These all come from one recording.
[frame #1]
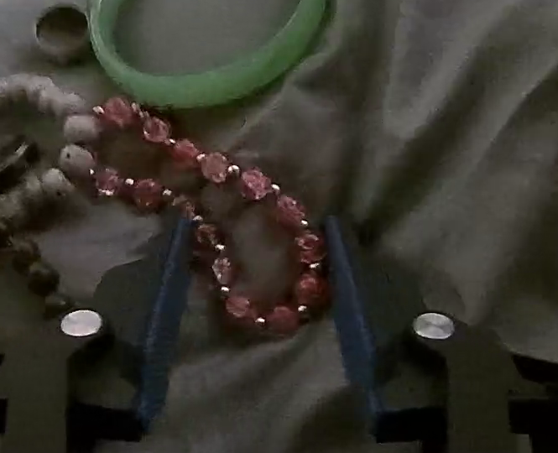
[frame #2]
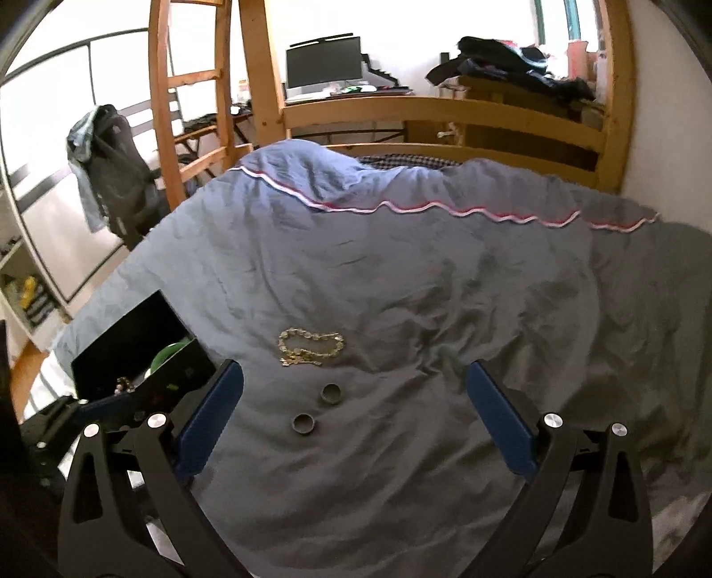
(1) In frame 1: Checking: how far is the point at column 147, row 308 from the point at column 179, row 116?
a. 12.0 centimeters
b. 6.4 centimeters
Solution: b
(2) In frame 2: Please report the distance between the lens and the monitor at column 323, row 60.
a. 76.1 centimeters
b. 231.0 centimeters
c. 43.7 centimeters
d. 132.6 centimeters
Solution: d
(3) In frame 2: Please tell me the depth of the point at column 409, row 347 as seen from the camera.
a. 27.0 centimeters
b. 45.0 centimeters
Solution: a
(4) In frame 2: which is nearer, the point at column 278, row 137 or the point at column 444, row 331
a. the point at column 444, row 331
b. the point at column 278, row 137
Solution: a
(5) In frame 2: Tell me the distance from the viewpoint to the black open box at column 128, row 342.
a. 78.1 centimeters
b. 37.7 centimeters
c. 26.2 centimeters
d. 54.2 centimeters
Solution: c
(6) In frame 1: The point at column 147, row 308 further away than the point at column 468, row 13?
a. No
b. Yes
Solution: a
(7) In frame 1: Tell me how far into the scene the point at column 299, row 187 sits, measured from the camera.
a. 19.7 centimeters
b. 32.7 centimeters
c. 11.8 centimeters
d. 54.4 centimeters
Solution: c
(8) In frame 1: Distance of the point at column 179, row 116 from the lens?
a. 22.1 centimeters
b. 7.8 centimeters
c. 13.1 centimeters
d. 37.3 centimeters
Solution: c
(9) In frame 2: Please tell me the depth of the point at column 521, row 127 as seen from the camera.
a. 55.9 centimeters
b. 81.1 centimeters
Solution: a
